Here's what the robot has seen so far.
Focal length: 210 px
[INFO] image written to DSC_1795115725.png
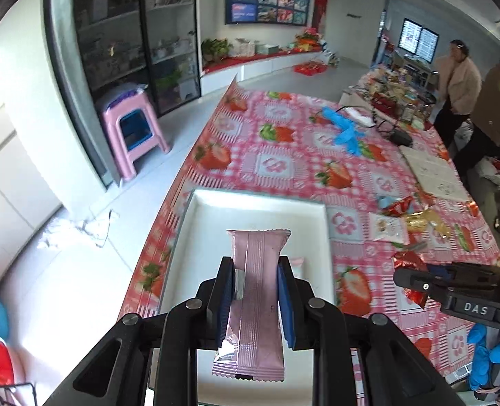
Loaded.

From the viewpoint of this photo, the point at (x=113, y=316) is 27.1 inches away.
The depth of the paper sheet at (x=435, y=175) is 17.0 inches.
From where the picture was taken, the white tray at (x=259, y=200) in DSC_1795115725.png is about 12.8 inches away.
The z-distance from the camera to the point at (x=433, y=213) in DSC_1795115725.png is 13.2 inches.
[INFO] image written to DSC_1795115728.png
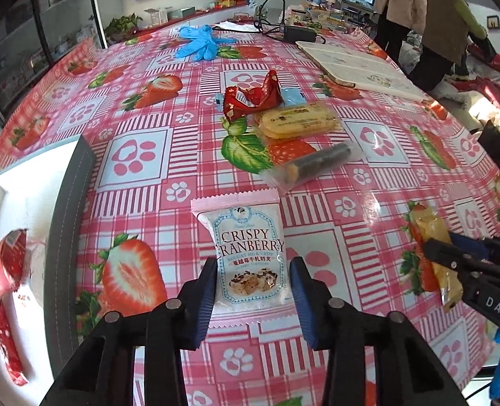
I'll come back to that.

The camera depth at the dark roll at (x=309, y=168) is 6.2 inches.
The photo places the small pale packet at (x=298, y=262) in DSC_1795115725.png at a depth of 11.0 inches.
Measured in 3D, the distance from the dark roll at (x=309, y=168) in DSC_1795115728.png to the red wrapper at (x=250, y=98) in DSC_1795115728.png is 3.2 inches.
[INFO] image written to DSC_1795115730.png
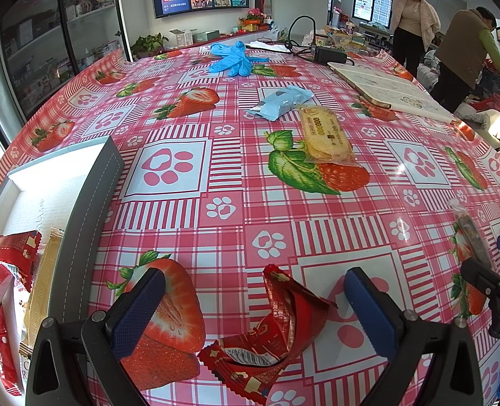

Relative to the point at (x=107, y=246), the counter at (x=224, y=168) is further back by 1.6 inches.
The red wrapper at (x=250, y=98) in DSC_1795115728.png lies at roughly 6.7 inches from the camera.
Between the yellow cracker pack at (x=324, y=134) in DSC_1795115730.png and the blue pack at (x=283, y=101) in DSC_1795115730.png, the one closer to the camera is the yellow cracker pack.
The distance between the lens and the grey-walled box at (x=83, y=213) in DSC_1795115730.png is 4.3 inches.
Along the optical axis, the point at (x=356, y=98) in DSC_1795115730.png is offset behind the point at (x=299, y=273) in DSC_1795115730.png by 5.7 inches.
